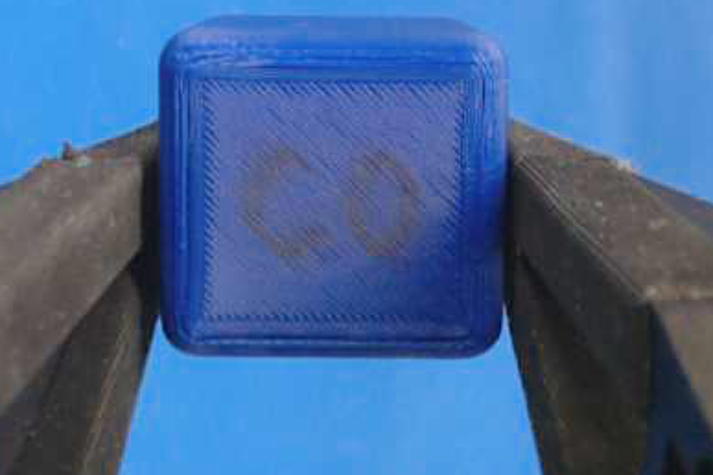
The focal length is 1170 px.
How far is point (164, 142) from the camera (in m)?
0.139
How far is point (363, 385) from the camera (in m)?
0.351
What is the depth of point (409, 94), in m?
0.137
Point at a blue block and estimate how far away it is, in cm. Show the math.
Location: (332, 188)
Edge pixels: (162, 185), (504, 188)
Size in pixels = √((504 − 162)² + (188 − 185)²) = 342 px
Real size ≈ 4.1 cm
Depth = focal length × real size / size in pixels = 1170 × 4.1 / 342 = 14.0 cm
